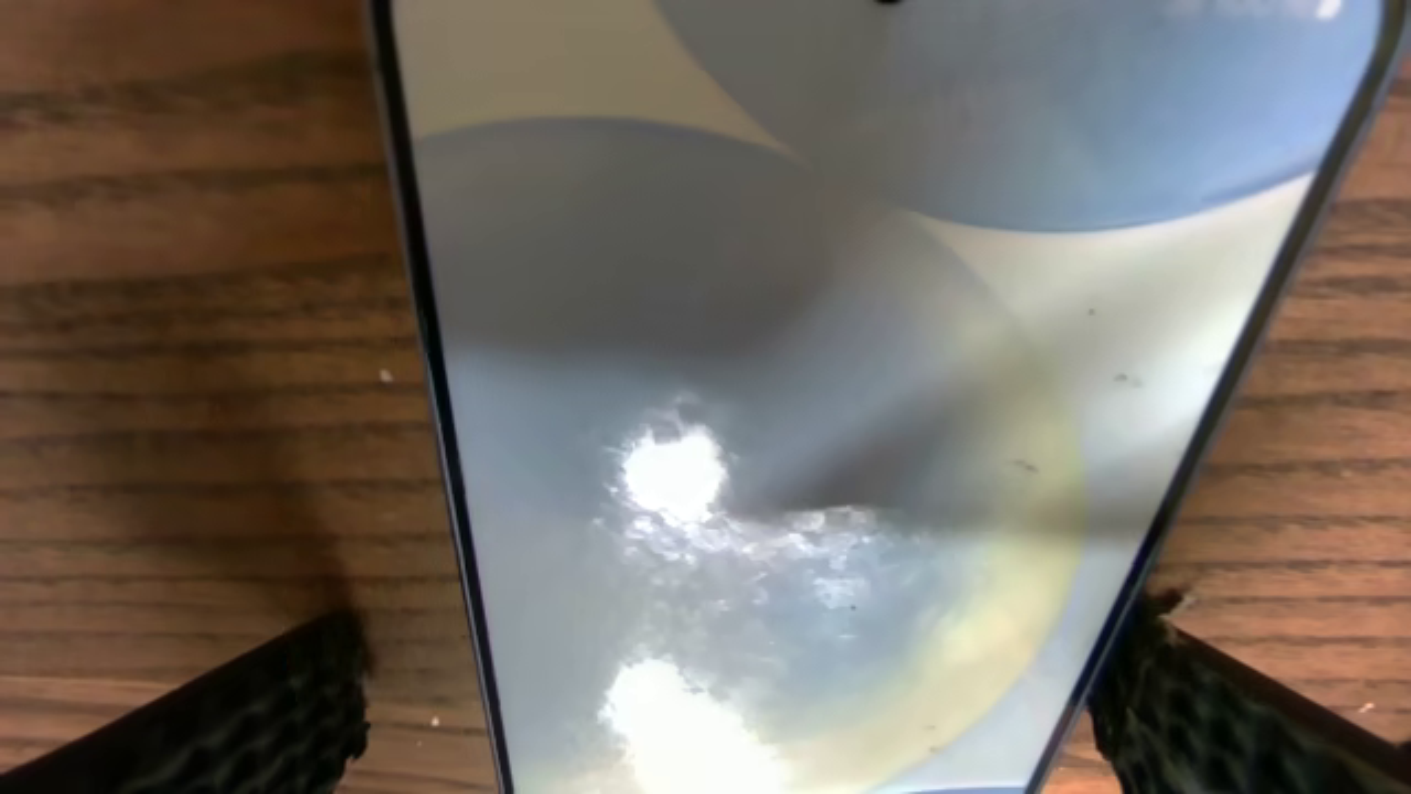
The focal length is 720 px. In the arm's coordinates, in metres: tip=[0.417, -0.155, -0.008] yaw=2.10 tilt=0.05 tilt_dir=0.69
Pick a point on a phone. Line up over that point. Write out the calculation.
Phone: pixel (854, 250)
Going straight down, the gripper lands at: (700, 651)
Error right in the picture ≈ 0.015 m
Error up in the picture ≈ 0.055 m
Picture right, in the arm's axes = (cos(yaw), sin(yaw)) = (cos(2.10), sin(2.10)) = (-0.505, 0.863)
Picture up, in the arm's axes = (-sin(yaw), cos(yaw)) = (-0.863, -0.505)
Move = error right * picture right + error up * picture up = 0.015 * (-0.505, 0.863) + 0.055 * (-0.863, -0.505) = (-0.055, -0.015) m
Target = tip + move = (0.417, -0.155) + (-0.055, -0.015) = (0.362, -0.170) m
Length of the move = sqrt((-0.055)^2 + (-0.015)^2) = 0.057 m
Already lined up (within 0.02 m)? 0.057 >= 0.02, so no
